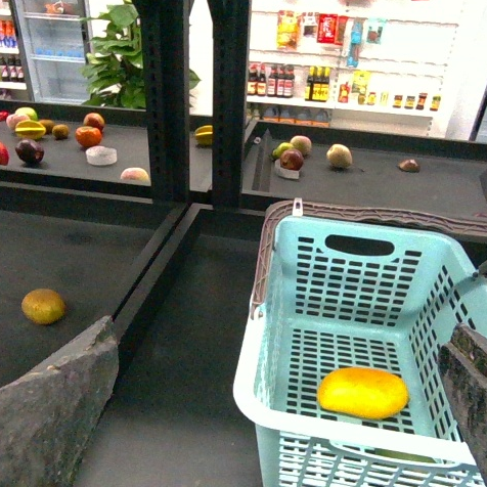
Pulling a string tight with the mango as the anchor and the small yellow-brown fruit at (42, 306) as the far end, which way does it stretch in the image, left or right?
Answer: left
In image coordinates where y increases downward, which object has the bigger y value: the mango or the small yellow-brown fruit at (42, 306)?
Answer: the mango
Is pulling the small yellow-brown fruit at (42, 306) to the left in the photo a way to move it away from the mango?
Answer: yes
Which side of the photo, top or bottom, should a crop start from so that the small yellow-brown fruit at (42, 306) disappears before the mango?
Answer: top
